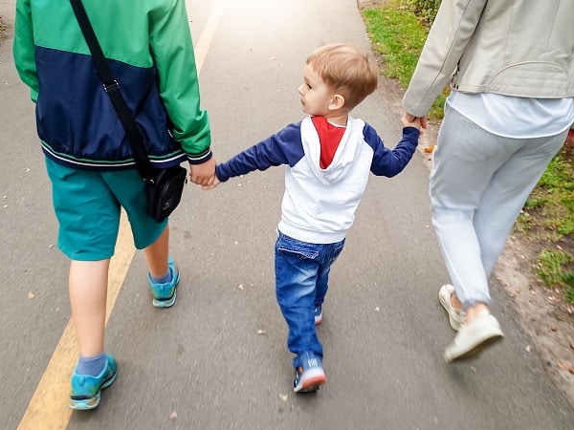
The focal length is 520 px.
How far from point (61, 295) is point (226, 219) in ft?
3.93

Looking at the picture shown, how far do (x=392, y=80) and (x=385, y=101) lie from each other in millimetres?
711

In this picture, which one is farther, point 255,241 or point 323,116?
point 255,241

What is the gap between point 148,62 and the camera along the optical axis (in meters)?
1.78

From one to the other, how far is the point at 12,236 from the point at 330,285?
6.63 feet

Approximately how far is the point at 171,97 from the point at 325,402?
4.84 ft

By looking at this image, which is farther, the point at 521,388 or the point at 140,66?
the point at 521,388

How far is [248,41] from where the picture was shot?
7662 millimetres

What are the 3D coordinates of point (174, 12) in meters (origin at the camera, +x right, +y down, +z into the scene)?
(-0.38, -0.68, 1.76)

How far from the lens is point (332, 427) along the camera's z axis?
225 cm

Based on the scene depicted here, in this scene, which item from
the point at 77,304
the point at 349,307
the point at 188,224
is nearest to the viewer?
the point at 77,304

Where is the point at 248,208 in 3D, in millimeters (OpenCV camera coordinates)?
(-279, -45, 3790)

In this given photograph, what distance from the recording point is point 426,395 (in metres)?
2.42

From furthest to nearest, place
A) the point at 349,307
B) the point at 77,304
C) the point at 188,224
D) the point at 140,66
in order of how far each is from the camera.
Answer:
the point at 188,224, the point at 349,307, the point at 77,304, the point at 140,66

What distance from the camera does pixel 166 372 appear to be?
2447 mm

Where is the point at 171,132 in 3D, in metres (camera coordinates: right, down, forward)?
(-0.44, -0.31, 2.00)

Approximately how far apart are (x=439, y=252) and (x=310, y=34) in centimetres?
559

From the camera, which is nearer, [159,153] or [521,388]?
[159,153]

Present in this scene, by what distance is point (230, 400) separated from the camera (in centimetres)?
232

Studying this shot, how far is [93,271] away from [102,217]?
0.24 metres

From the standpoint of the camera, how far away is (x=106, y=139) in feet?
6.06

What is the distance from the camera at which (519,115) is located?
2079 mm

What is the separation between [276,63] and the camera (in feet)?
22.5
